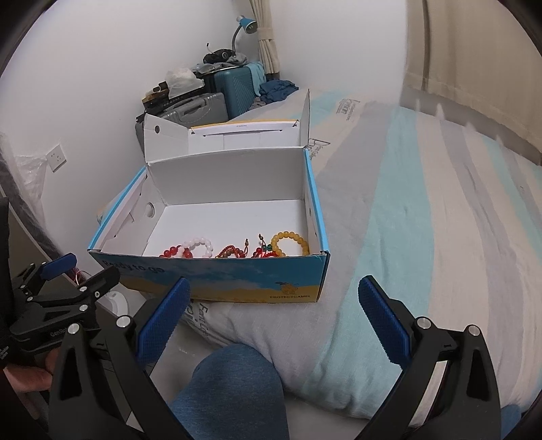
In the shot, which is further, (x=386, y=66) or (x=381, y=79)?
(x=381, y=79)

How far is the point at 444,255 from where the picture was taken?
0.297 m

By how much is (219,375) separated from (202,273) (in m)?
0.147

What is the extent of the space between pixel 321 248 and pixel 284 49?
1439mm

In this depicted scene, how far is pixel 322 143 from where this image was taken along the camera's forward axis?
65.7 centimetres

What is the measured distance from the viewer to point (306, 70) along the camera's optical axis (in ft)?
3.603

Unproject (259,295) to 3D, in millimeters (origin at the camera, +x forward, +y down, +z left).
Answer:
(262, 98, 22)

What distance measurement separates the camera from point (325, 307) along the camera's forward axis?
0.889 feet

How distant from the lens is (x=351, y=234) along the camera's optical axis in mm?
360

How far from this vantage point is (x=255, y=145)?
57.9cm

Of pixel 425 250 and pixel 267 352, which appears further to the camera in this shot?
pixel 425 250

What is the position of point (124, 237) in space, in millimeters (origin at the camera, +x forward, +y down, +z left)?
(306, 30, 278)

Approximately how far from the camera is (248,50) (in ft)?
3.496

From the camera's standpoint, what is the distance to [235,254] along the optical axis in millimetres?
339

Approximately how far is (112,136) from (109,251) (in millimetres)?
825

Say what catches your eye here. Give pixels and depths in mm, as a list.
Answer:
- bed (423, 220): 365 mm

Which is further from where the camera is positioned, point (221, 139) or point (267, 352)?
point (221, 139)

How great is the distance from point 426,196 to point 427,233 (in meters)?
0.142
